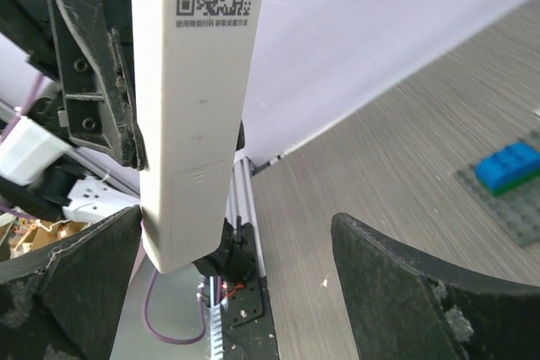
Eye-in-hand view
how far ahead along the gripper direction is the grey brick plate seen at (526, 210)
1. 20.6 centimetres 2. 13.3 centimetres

2

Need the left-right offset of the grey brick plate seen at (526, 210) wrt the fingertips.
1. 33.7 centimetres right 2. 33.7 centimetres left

1

